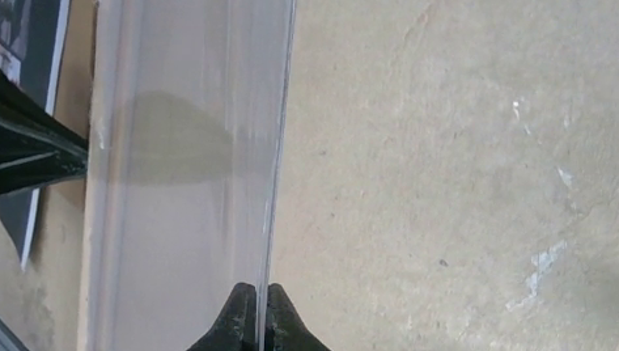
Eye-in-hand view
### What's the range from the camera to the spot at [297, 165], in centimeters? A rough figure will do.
26 cm

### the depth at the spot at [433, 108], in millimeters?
212 mm

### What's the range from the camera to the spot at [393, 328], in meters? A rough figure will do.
0.23 m

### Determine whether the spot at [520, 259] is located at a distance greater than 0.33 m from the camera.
no

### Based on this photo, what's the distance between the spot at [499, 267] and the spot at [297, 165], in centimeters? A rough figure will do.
10 cm

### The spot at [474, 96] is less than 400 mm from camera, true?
yes

